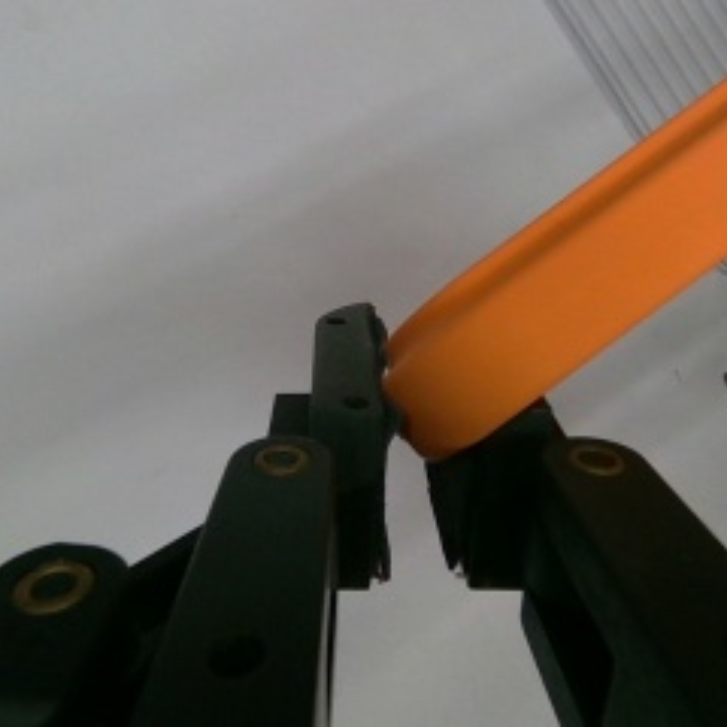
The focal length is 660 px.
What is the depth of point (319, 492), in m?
0.071
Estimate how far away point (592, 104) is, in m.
0.276
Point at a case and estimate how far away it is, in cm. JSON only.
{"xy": [658, 225], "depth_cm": 8.5}
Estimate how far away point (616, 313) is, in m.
0.086
